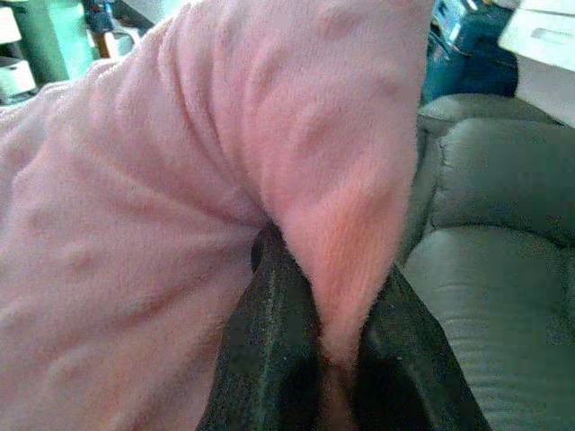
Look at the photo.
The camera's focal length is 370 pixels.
The point at 521,17 is at a depth of 84.4 cm.
In camera coordinates, the point at 70,314 has a depth of 8.9 cm.
As far as I can tell, the point at 454,146 is 76.8 cm from the camera.
The estimated depth of the point at 347,360 from the camera is 6.3 cm.
Relative to the camera, the point at 21,145 sits at a depth of 12.3 cm.
Looking through the camera, the point at 91,236 is about 9.7 cm away.
The camera is separated from the point at 210,241 by 9.9 cm.
The point at 521,17 and the point at 21,145 are 104.9 cm apart.
